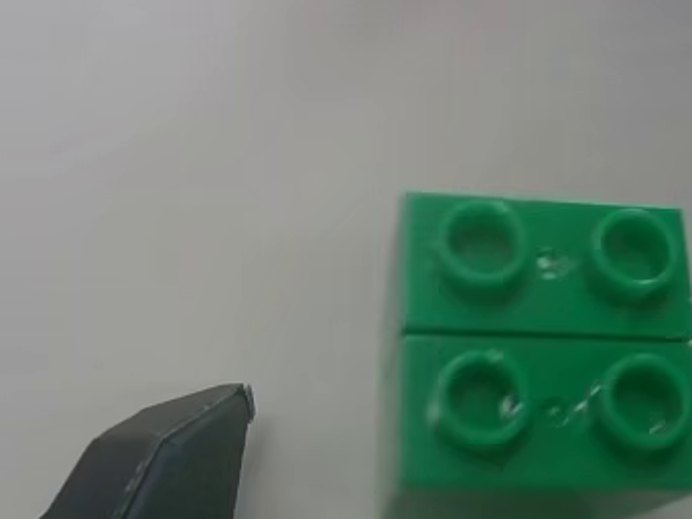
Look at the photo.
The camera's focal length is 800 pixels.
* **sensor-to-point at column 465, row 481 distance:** 3.0 inches
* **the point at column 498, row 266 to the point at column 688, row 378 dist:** 0.9 inches
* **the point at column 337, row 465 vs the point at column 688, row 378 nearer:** The point at column 688, row 378
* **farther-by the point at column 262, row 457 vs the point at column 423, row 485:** 1.0 inches
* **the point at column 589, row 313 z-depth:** 3.4 inches
